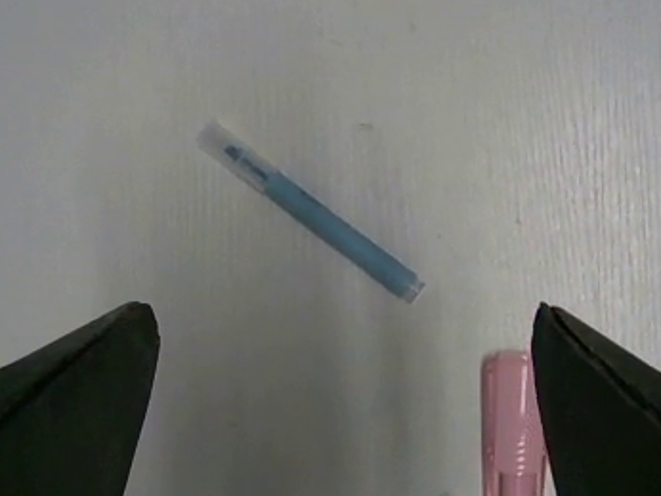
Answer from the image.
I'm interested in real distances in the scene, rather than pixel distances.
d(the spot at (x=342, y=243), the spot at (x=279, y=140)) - 56 millimetres
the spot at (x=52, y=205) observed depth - 355 millimetres
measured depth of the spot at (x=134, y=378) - 140 millimetres
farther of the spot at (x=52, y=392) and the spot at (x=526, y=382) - The spot at (x=526, y=382)
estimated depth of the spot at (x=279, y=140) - 337 millimetres
